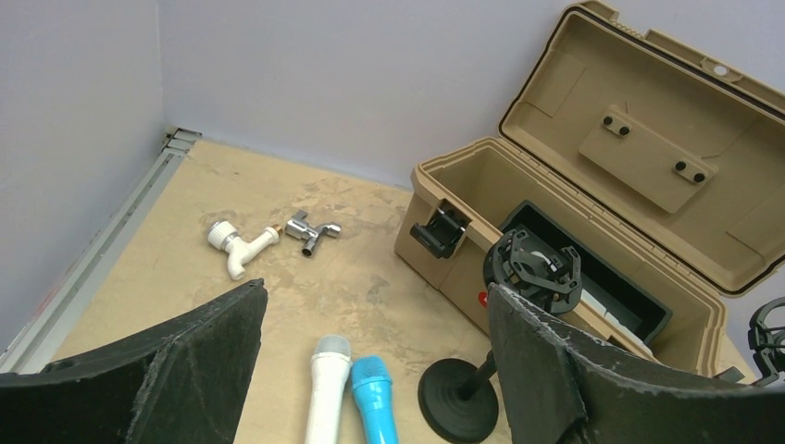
Seen from the wrist camera, the black round-base stand at (456, 393) is offset from the fingertips by 0.082 metres to the right.
Relative to my fingers, the blue microphone at (371, 383) is on my left.
